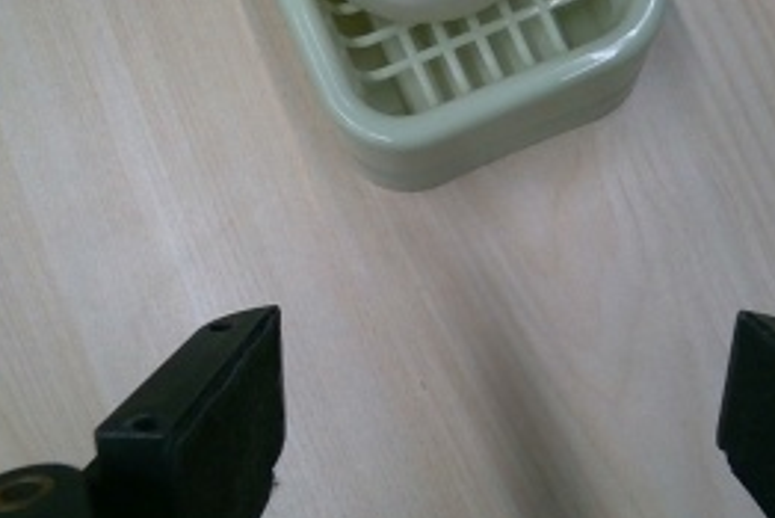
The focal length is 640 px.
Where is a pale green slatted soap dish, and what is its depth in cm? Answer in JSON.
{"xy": [400, 72], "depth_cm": 16.3}
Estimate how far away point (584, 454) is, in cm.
16.9
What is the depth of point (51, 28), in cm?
18.3
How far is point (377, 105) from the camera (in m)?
0.162
